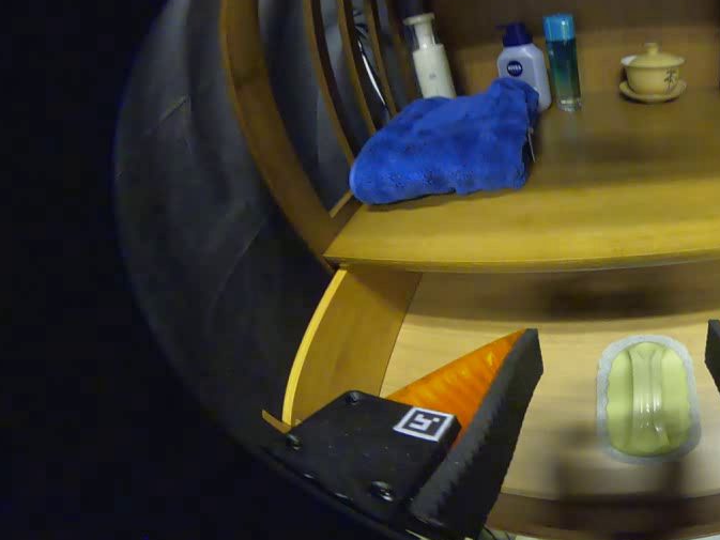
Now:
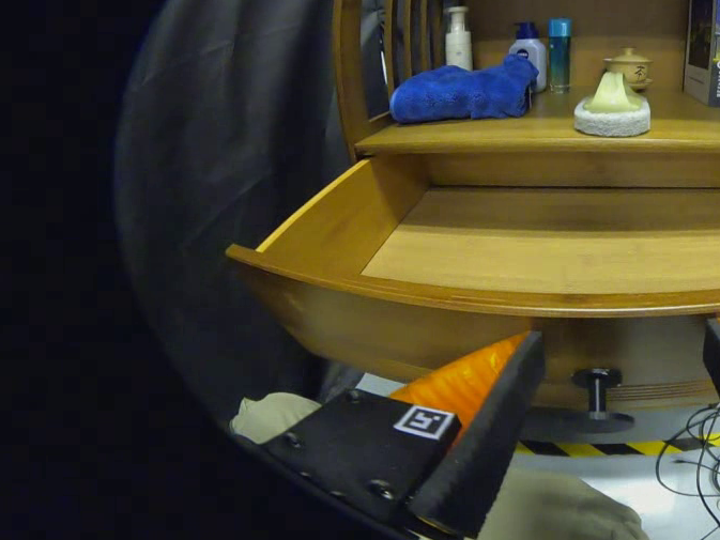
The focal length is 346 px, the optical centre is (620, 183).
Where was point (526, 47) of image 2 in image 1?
[519, 57]
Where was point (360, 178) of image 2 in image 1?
[343, 292]
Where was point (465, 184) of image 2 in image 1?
hidden
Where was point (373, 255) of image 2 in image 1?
[387, 364]
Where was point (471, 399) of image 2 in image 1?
on the gripper
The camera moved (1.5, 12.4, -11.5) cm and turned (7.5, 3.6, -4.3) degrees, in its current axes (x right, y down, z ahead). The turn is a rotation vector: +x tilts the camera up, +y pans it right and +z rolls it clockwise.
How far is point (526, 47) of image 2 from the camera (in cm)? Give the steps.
Same point in image 1: (519, 57)
Lens distortion: too large to triangulate
Estimated depth ≈ 54.2 cm
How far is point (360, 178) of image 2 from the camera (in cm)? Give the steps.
Same point in image 1: (343, 292)
Lens distortion: too large to triangulate
Estimated depth ≈ 28.3 cm
